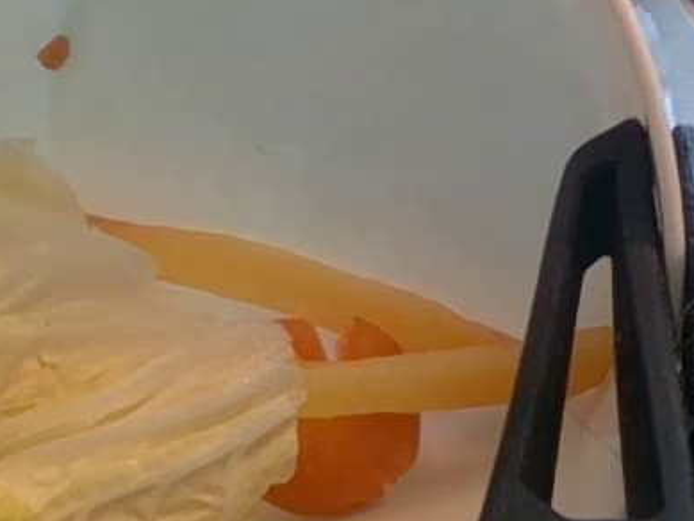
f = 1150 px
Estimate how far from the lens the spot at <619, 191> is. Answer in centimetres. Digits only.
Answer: 11.8
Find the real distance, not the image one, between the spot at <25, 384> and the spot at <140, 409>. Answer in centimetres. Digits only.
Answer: 1.5
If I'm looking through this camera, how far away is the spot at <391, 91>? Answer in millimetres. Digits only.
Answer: 164
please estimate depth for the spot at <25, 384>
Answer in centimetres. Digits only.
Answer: 16.2
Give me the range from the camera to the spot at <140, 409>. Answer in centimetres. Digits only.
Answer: 16.0
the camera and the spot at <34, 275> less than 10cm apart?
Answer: no
